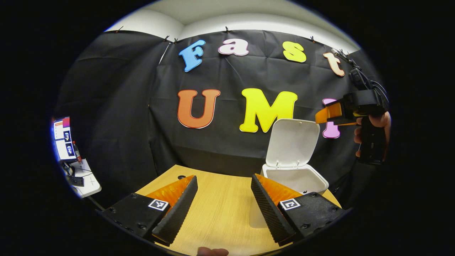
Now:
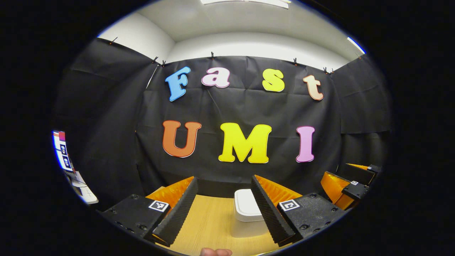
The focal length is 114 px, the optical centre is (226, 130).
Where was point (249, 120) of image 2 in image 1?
[272, 86]
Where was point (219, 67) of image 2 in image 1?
[235, 38]
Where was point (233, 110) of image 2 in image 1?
[255, 76]
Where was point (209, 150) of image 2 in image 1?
[229, 119]
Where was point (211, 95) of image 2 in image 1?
[230, 63]
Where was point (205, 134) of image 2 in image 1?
[225, 102]
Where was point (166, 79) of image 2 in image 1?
[180, 53]
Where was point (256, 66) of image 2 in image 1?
[274, 38]
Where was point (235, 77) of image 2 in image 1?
[254, 47]
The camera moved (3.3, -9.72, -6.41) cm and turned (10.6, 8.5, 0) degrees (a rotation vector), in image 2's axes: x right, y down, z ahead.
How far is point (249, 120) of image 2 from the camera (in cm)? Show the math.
Same point in image 1: (272, 86)
Lens distortion: too large to triangulate
Depth by eye: about 75.5 cm
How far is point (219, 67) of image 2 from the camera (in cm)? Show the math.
Same point in image 1: (235, 38)
Lens distortion: too large to triangulate
Depth by eye: about 80.6 cm
